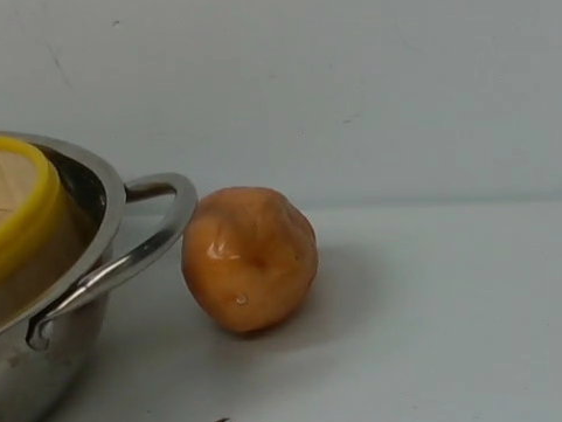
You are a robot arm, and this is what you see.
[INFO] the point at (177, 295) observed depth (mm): 528
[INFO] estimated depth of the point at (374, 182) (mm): 586
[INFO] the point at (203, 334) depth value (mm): 492
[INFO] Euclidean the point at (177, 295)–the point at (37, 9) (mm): 168
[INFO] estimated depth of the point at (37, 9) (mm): 580
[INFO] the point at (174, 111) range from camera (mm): 592
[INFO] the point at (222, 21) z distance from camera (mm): 560
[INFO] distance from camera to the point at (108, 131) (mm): 607
